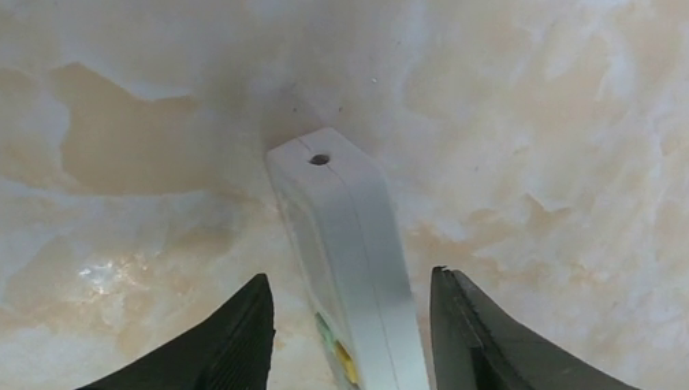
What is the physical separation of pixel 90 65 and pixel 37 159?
0.080 feet

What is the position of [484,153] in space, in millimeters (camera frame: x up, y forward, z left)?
(13, 191, -45)

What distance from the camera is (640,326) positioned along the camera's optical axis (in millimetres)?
285

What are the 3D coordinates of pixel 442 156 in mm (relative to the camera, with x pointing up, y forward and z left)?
(12, 183, -30)

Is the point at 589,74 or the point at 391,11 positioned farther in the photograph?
the point at 589,74

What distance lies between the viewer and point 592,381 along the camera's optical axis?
3.50 inches

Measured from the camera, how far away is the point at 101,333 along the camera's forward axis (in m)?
0.16

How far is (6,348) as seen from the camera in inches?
5.77

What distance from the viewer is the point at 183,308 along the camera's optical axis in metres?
0.17

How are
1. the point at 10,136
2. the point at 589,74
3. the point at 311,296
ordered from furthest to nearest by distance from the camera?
the point at 589,74 > the point at 311,296 > the point at 10,136

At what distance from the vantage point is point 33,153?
0.430 feet

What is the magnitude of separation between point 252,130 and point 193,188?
0.068 feet

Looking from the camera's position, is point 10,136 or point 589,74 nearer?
point 10,136

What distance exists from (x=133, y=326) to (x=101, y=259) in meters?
0.02

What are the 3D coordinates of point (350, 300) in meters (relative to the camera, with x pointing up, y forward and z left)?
(-0.025, 0.142, -0.002)

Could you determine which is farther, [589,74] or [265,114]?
[589,74]

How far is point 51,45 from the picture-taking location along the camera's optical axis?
124 mm

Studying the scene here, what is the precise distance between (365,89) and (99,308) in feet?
0.30

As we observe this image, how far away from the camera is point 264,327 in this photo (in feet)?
0.42

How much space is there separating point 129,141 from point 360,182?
0.181ft

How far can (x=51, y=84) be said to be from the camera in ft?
0.42

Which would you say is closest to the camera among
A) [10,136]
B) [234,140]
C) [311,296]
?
[10,136]
